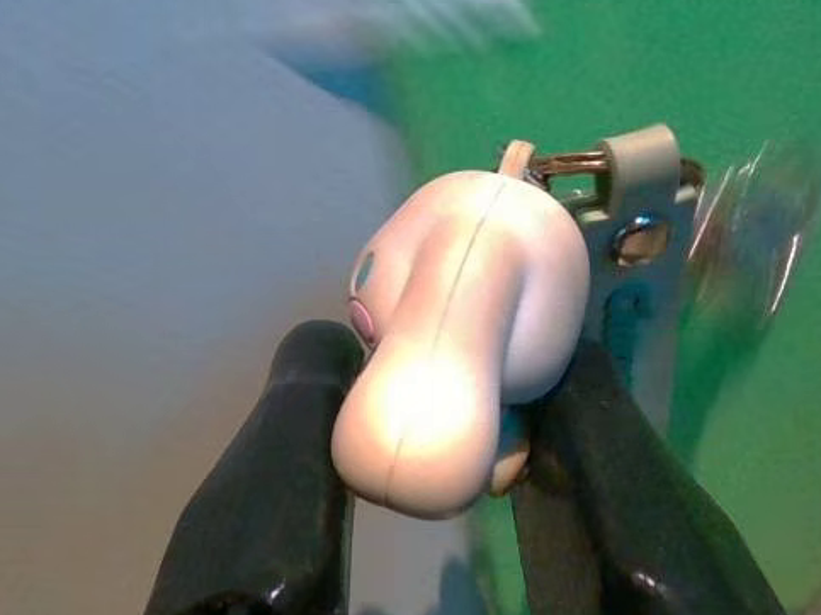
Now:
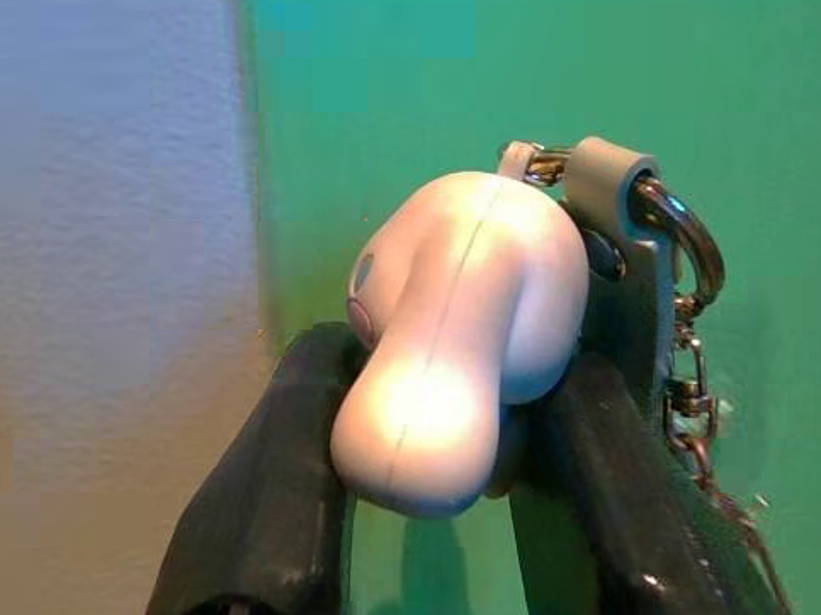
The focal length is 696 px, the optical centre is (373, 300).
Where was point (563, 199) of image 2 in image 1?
moved
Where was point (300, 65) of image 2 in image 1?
out of view
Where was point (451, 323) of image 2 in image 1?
moved
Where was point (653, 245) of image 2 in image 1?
moved
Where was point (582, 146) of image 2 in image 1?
moved
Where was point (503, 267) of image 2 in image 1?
moved
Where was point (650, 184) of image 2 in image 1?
moved
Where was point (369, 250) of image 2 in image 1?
moved
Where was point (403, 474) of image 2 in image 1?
moved
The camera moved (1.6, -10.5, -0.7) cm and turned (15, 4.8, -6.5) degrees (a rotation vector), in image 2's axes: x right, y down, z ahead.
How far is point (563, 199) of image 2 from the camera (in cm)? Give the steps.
Match in image 1: it moved, so can't triangulate
Estimated depth ≈ 8.9 cm
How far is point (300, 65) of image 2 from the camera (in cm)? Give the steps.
Match in image 1: out of view, so can't triangulate
Estimated depth ≈ 12.9 cm
